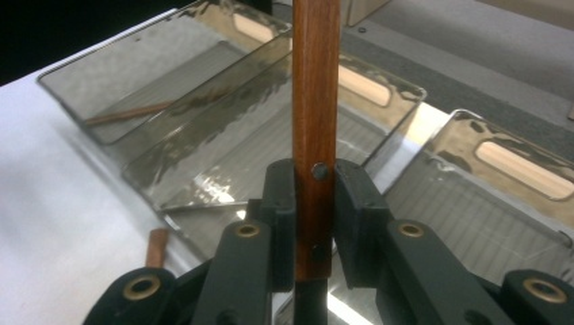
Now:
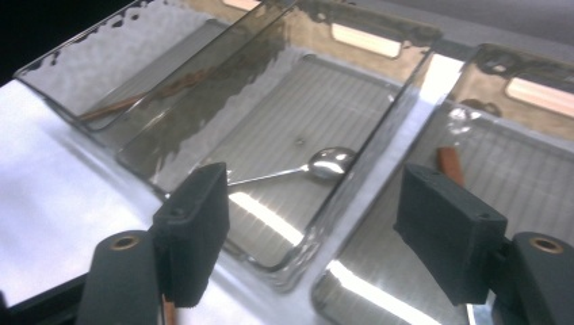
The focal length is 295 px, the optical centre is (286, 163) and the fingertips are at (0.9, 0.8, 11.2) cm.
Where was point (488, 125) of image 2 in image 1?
[458, 179]
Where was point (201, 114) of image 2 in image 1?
[202, 136]
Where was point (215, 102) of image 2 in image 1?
[217, 126]
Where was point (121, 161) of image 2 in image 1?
[125, 176]
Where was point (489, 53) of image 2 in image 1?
[465, 119]
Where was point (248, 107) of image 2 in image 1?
[246, 133]
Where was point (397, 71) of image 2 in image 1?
[385, 118]
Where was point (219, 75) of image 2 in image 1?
[225, 103]
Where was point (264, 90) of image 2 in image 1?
[263, 118]
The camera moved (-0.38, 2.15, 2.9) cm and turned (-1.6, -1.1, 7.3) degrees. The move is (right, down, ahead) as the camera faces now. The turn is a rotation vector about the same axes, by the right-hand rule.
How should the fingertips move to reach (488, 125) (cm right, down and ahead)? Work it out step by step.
Same point in image 1: (458, 179)
Lens distortion: small
Without the rotation = (458, 179) rotated by (1.6, 1.1, -7.3) degrees = (466, 148)
Disparity in y = 148 − 125 = 23 px
Pixels from centre = 148 − 163 = -15 px
Depth = (focal length × move down − pixels from centre × move ahead) ÷ disparity = (295 × 2.15 − (-15) × 2.9) ÷ 23 = (634.25 − (-43.5)) ÷ 23 = 677.75 ÷ 23 = 29.5 cm
Right of the camera ≈ 20.4 cm
Down from the camera ≈ -3.9 cm
Offset = (right, down, depth) − fingertips = (20.4, -3.9, 29.5) − (0.9, 0.8, 11.2) = (19.5, -4.7, 18.3) cm
Between the fingers? no
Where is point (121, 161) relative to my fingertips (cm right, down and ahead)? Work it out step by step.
Same point in image 1: (125, 176)
Lens distortion: small
Without the rotation = (125, 176) rotated by (1.6, 1.1, -7.3) degrees = (135, 187)
Disparity in y = 187 − 161 = 26 px
Pixels from centre = 187 − 163 = 24 px
Depth = (focal length × move down − pixels from centre × move ahead) ÷ disparity = (295 × 2.15 − 24 × 2.9) ÷ 26 = (634.25 − 69.6) ÷ 26 = 564.65 ÷ 26 = 21.7 cm
Right of the camera = (x − centre x) × depth ÷ focal length = (121 − 286) × 21.7 ÷ 295 = -12.1 cm
Down from the camera = (y − centre y) × depth ÷ focal length = (161 − 163) × 21.7 ÷ 295 = -0.1 cm
Offset = (right, down, depth) − fingertips = (-12.1, -0.1, 21.7) − (0.9, 0.8, 11.2) = (-13.0, -0.9, 10.5) cm
Between the fingers? no
